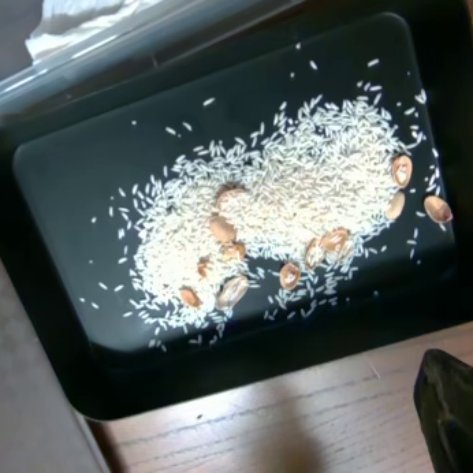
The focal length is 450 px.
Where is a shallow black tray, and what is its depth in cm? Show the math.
Pixel: (48, 167)
Opposite edges: (204, 53), (294, 370)
Size in the image = √((294 − 204)² + (370 − 53)²) = 330 px
Actual size ≈ 19.9 cm
Distance from the camera = focal length × actual size / size in the image = 450 × 19.9 / 330 = 27.1 cm
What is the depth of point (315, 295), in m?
0.292
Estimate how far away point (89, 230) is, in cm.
28.6
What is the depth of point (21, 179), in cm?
27.9
